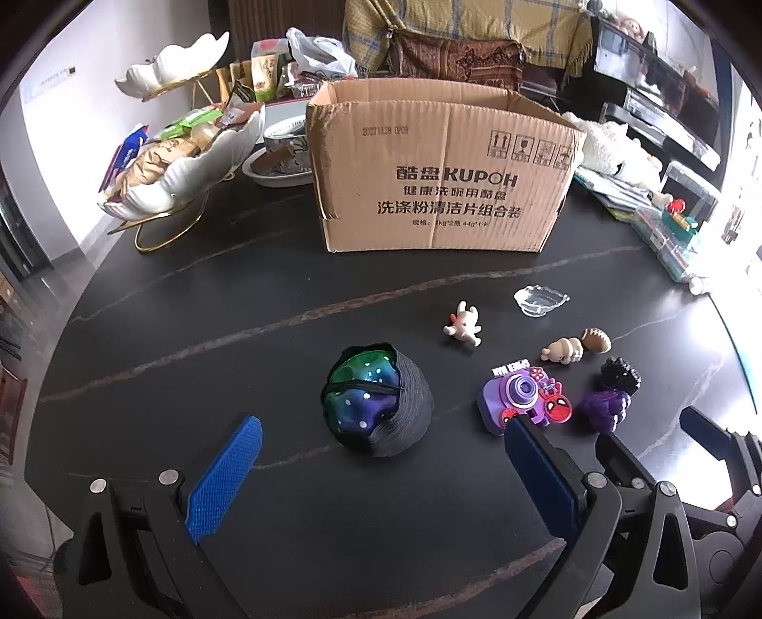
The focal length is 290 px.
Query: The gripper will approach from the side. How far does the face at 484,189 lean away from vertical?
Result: 2 degrees
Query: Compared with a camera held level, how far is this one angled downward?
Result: 52 degrees
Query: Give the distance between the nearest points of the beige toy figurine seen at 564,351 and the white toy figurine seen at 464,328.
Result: 0.054 m
